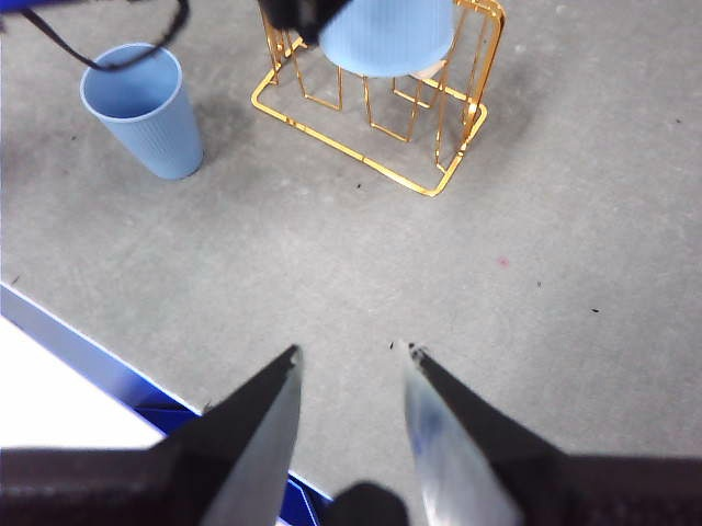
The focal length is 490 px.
**Question:** To help a person at the camera spot the held cup located at column 385, row 33, should I tell them it's left or right of the standing cup located at column 143, row 103?
**Answer:** Right.

**Question:** In the OpenGL convention, where the camera looks down the negative z axis, which object has the more negative z value, the held cup located at column 385, row 33 or the standing cup located at column 143, row 103?
**Answer:** The standing cup.

**Question:** If someone who confuses left with right were asked to point at the object on the left here, which would they point at, the held cup located at column 385, row 33 or the standing cup located at column 143, row 103?
**Answer:** The held cup.

**Question:** Moving straight at a fixed speed, which of the standing cup located at column 143, row 103 or the held cup located at column 385, row 33 would take the camera fewer seconds to touch?
**Answer:** The held cup.

